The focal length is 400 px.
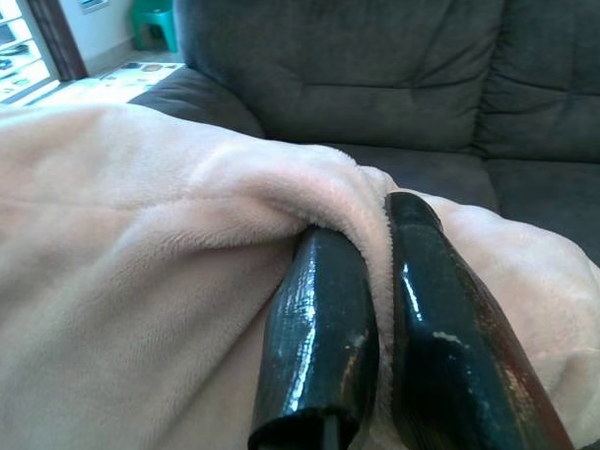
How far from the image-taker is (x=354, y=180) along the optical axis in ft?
0.25

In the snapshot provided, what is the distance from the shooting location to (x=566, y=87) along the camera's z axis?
2.510 ft

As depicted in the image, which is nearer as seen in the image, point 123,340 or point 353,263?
point 353,263

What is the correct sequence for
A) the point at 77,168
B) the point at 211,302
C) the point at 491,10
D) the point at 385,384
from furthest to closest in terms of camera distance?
1. the point at 491,10
2. the point at 77,168
3. the point at 211,302
4. the point at 385,384

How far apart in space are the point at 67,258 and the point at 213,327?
0.137ft

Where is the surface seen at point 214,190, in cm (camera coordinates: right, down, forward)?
(-1.8, -0.7, 8.2)

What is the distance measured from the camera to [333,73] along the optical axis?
32.35 inches

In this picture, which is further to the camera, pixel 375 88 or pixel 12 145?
pixel 375 88

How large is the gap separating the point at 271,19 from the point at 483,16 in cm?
42.0

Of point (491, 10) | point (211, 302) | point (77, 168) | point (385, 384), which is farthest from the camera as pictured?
point (491, 10)

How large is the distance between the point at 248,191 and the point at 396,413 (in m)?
0.05

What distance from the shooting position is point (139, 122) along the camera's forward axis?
11.7 cm

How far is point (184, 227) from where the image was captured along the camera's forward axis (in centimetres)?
8.2

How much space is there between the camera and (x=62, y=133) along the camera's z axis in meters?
0.12

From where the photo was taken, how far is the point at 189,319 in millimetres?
85

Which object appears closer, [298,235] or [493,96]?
[298,235]

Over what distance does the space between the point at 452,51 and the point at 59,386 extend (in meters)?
0.87

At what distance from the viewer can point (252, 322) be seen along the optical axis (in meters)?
0.09

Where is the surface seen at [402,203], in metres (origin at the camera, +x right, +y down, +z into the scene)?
(0.021, -0.005, 0.081)

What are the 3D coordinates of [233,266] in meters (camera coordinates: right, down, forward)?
(-0.014, 0.009, 0.084)

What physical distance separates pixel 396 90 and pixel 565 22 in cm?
32.0

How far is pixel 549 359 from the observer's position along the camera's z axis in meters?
0.07

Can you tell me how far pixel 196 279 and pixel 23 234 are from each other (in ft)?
0.18
